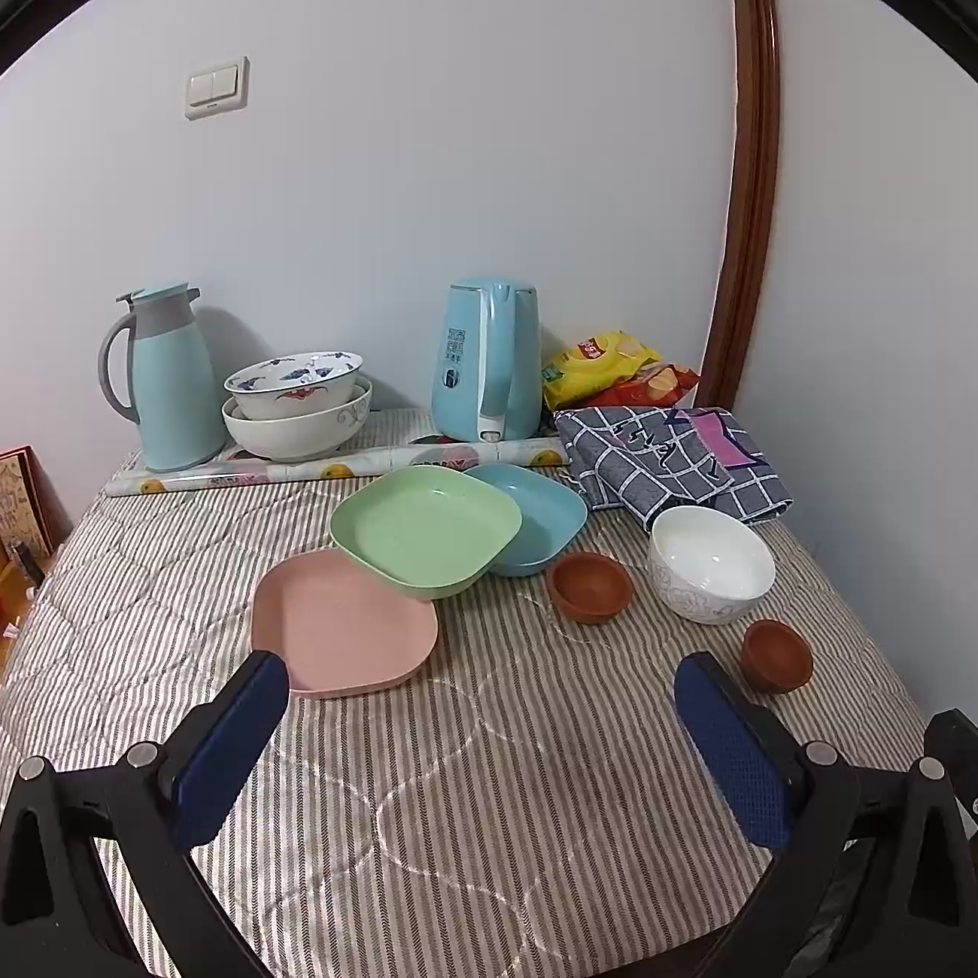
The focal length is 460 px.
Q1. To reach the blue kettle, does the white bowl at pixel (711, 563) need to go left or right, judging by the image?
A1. left

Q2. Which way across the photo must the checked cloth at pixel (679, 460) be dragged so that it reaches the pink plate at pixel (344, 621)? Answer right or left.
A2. left

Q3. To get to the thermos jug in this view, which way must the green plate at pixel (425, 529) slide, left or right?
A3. left

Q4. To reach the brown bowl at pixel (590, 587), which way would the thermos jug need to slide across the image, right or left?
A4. right

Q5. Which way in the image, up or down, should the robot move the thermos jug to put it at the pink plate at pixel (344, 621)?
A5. down

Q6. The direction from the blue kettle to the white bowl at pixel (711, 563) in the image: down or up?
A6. down

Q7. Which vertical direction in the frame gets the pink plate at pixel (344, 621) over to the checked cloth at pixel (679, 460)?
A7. up

